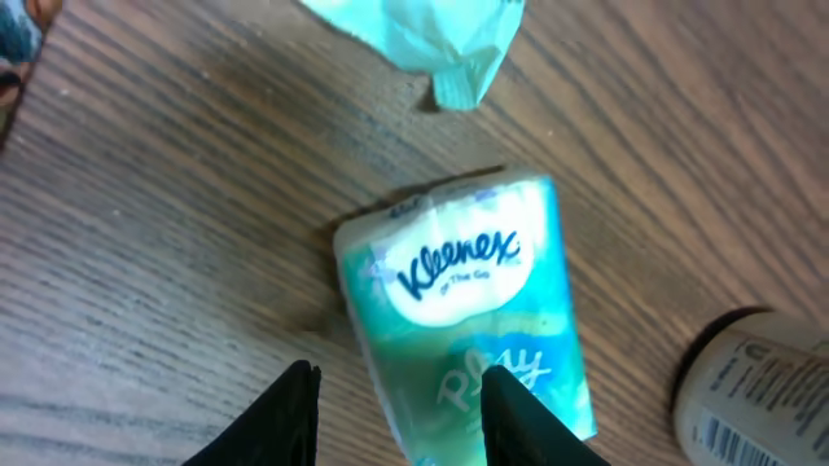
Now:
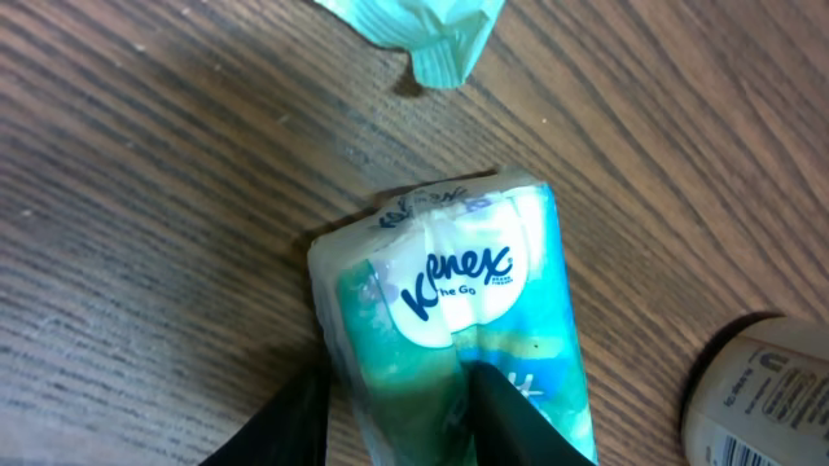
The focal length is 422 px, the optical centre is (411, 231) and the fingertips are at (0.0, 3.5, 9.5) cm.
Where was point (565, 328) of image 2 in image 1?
[565, 308]
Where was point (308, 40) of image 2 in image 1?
[345, 67]
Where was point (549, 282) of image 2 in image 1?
[552, 264]
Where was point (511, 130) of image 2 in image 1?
[519, 141]
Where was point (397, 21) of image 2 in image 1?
[420, 51]
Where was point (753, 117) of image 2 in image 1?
[747, 127]
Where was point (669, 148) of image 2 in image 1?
[666, 156]
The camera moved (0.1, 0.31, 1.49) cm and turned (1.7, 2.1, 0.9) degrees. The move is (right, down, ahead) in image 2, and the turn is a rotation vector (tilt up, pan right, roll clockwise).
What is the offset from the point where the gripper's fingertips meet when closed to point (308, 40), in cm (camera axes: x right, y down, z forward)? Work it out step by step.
In image 1: (345, 67)
Lens distortion: small
With the camera's turn undone = (345, 67) rotated by (-1.7, -2.1, -0.9) degrees = (327, 81)
Parallax in y = 81 − 40 = 41 px
Pixels from centre = 81 − 231 = -150 px
Depth = (focal length × move down − pixels from centre × move ahead) ÷ parallax = (422 × 0.31 − (-150) × 1.49) ÷ 41 = (130.82 − (-223.5)) ÷ 41 = 354.32 ÷ 41 = 8.6 cm
Right of the camera = (x − centre x) × depth ÷ focal length = (308 − 411) × 8.6 ÷ 422 = -2.1 cm
Down from the camera = (y − centre y) × depth ÷ focal length = (40 − 231) × 8.6 ÷ 422 = -3.9 cm
Offset = (right, down, depth) − fingertips = (-2.1, -3.9, 8.6) − (0.0, 3.5, 9.5) = (-2.1, -7.4, -0.9) cm
Would the fingertips close on that exact spot? no
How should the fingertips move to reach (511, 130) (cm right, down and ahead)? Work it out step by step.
In image 1: (519, 141)
Lens distortion: small
With the camera's turn undone = (519, 141) rotated by (-1.7, -2.1, -0.9) degrees = (501, 153)
Parallax in y = 153 − 130 = 23 px
Pixels from centre = 153 − 231 = -78 px
Depth = (focal length × move down − pixels from centre × move ahead) ÷ parallax = (422 × 0.31 − (-78) × 1.49) ÷ 23 = (130.82 − (-116.22)) ÷ 23 = 247.04 ÷ 23 = 10.7 cm
Right of the camera = (x − centre x) × depth ÷ focal length = (511 − 411) × 10.7 ÷ 422 = 2.5 cm
Down from the camera = (y − centre y) × depth ÷ focal length = (130 − 231) × 10.7 ÷ 422 = -2.6 cm
Offset = (right, down, depth) − fingertips = (2.5, -2.6, 10.7) − (0.0, 3.5, 9.5) = (2.5, -6.1, 1.2) cm
Would the fingertips close on that exact spot? no
